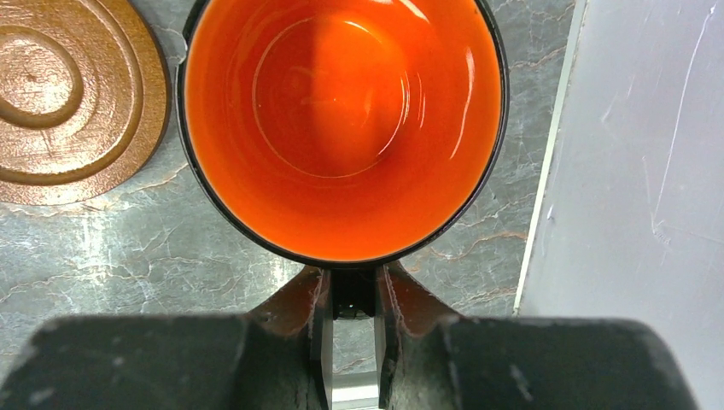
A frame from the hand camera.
measured depth of the point at (73, 132) (inches) ... 6.5
camera-to-point at (96, 55) distance (inches) ... 6.2
the point at (312, 63) camera depth (inches) ... 5.3
the point at (317, 29) camera distance (inches) ... 5.1
camera-to-point at (311, 67) distance (inches) ... 5.3
